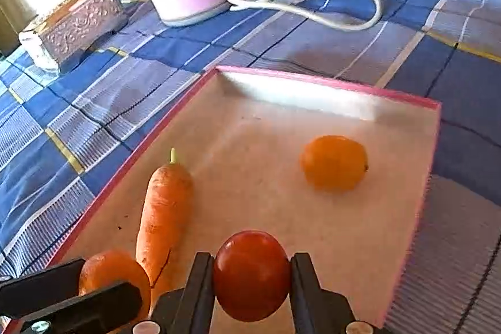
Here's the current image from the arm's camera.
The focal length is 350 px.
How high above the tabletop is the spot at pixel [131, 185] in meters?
About 0.02 m

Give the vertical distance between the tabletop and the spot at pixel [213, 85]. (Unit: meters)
About 0.02 m

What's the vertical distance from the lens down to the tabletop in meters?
About 0.18 m

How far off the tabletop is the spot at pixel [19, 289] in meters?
About 0.08 m

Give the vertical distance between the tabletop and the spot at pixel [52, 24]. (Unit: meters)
About 0.07 m

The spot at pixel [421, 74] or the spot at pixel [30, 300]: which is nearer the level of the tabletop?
The spot at pixel [421, 74]

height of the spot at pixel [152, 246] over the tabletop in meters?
About 0.03 m

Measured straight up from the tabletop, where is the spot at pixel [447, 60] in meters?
About 0.00 m

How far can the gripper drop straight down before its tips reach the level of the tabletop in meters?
About 0.07 m

